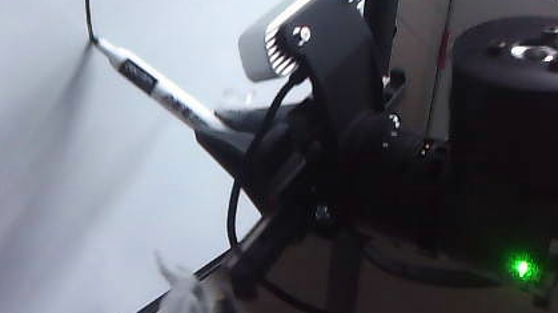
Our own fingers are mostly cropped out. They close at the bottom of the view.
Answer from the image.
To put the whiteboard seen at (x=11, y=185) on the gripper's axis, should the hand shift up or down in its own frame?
Down.
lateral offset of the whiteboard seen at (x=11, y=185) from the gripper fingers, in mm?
Left: 161 mm.
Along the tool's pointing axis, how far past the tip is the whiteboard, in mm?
Approx. 249 mm.
